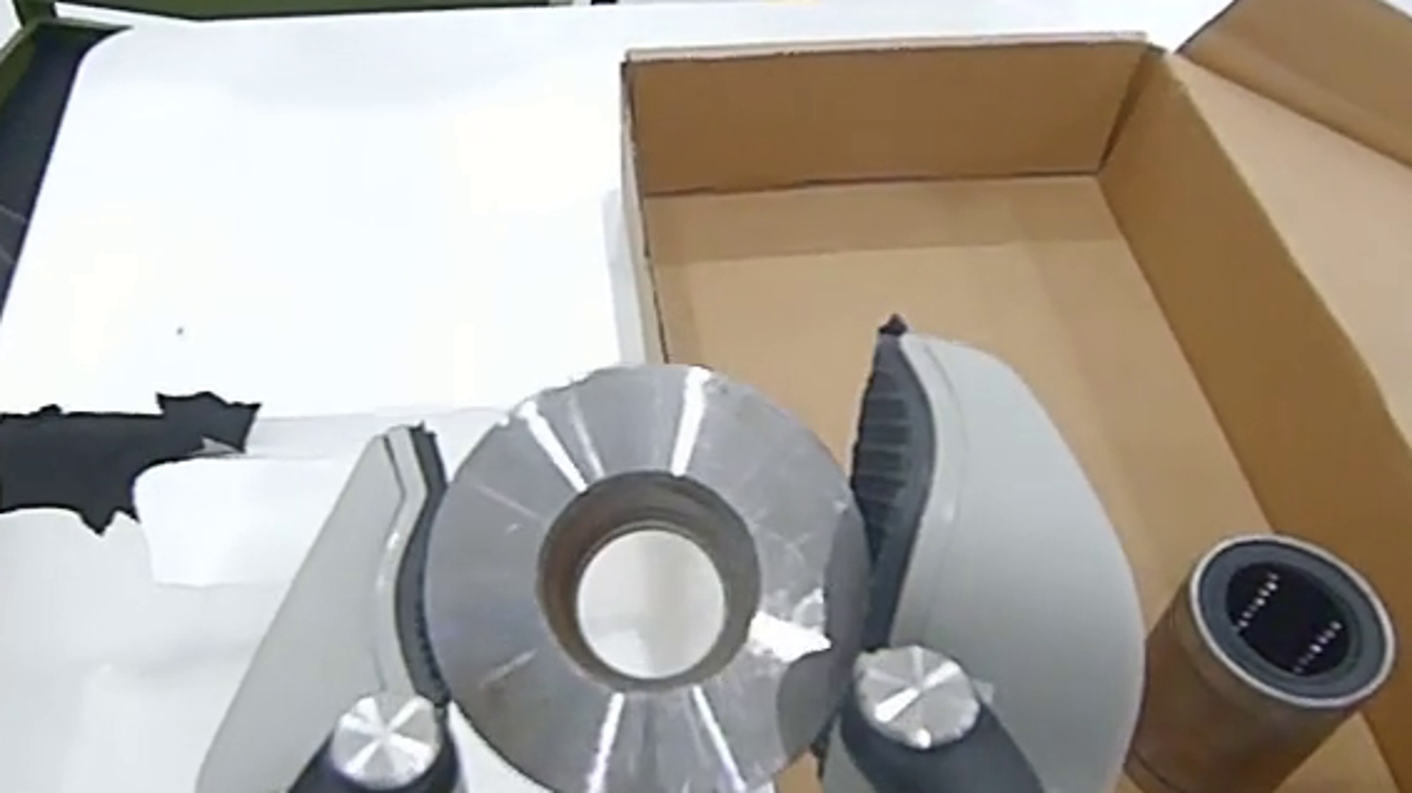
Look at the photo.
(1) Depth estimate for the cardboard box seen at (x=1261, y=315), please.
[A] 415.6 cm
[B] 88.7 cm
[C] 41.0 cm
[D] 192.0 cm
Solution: C
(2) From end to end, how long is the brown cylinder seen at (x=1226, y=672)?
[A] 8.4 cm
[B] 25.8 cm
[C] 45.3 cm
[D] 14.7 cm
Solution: A
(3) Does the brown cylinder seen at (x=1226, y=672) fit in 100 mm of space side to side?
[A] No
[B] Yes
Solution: B
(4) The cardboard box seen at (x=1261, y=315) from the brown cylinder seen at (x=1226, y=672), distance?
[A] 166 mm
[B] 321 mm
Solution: A
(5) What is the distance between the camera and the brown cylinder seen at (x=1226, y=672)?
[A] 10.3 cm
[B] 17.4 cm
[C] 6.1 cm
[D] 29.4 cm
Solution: D
